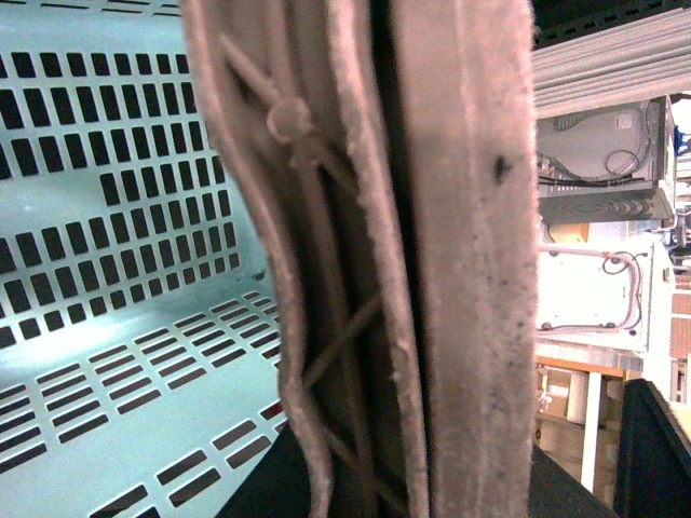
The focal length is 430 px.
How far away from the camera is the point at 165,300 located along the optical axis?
0.324 m

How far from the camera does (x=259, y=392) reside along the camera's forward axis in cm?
25.5

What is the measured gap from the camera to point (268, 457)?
0.077 metres

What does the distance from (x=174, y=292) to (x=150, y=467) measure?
0.480 feet

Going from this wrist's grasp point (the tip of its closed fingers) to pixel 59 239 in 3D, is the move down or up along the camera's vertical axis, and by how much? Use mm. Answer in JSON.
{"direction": "up", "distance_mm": 37}

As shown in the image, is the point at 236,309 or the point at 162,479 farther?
the point at 236,309

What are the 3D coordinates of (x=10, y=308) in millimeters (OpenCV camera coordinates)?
(-205, 27, 261)

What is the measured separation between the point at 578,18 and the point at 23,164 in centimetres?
68.2

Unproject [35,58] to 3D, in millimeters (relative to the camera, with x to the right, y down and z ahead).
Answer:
(-174, -115, 240)

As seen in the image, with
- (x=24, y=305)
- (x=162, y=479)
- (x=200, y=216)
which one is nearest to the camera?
(x=162, y=479)

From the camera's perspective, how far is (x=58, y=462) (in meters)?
0.214

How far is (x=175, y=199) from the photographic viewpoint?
0.313m

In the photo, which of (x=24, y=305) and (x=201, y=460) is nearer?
(x=201, y=460)

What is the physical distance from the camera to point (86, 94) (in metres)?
0.260

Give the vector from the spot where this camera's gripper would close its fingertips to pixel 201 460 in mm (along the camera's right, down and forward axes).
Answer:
(-80, 76, 110)

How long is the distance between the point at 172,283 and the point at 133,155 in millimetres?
96

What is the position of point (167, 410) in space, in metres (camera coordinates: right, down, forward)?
(-0.101, 0.083, 0.242)

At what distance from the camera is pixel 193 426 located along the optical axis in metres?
0.231

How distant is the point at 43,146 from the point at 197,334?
0.150 m

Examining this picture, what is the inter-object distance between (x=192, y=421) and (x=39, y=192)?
0.165 meters

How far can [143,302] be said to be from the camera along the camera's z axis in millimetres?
314

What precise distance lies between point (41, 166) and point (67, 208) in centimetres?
2.8

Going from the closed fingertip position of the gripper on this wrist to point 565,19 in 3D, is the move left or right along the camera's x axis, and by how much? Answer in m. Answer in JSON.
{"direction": "right", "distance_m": 0.302}

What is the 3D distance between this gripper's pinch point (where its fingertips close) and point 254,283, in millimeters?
280

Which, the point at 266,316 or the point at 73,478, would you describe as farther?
the point at 266,316

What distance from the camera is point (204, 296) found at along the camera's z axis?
1.123 feet

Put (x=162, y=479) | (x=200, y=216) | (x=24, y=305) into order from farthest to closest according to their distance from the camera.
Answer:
1. (x=200, y=216)
2. (x=24, y=305)
3. (x=162, y=479)
